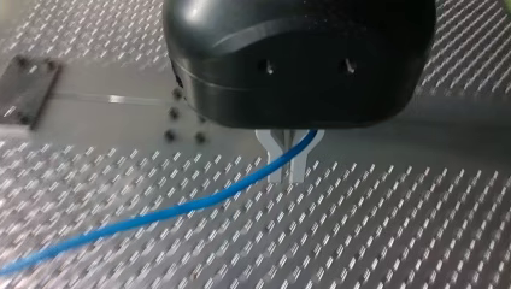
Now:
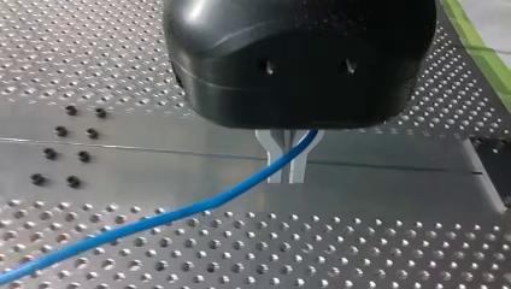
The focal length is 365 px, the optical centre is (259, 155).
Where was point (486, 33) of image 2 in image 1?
out of view
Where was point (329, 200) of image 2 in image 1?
[417, 154]
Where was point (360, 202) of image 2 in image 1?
[444, 156]
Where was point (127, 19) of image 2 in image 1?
out of view
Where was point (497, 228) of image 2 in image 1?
out of view
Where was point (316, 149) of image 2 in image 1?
hidden
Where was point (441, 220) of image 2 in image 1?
out of view
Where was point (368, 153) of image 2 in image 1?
[443, 114]
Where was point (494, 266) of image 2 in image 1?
out of view
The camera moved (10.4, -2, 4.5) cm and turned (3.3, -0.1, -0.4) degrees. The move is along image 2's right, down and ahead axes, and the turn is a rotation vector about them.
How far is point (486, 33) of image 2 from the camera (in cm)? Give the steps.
Same point in image 1: out of view, so can't triangulate
Depth ≈ 62.5 cm
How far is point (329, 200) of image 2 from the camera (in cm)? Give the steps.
Same point in image 1: (417, 154)
Lens distortion: small
With the camera's turn undone = (417, 154) rotated by (-3.3, 0.1, 0.4) degrees = (418, 176)
Parallax in x = 418 - 329 = 89 px
Pixels from centre = 418 - 259 = 159 px
Depth = (focal length · move right - pixels from centre · move ahead) / parallax = (365 · 10.4 - 159 · 4.5) / 89 = (3796 - 715.5) / 89 = 3080.5 / 89 = 34.6 cm
